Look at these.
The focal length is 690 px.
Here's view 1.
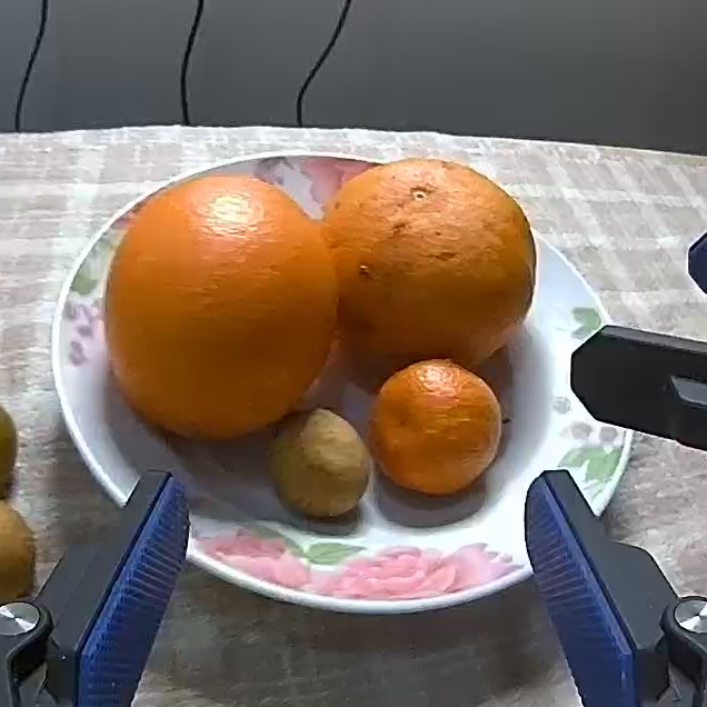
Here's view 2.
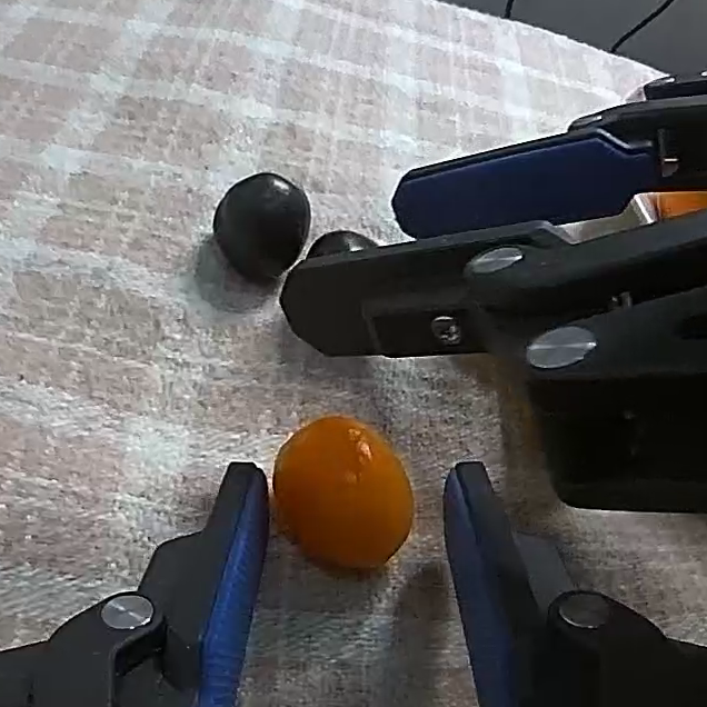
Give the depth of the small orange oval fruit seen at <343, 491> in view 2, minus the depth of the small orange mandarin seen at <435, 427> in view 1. -6.3 cm
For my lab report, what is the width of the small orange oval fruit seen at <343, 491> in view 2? 2.9 cm
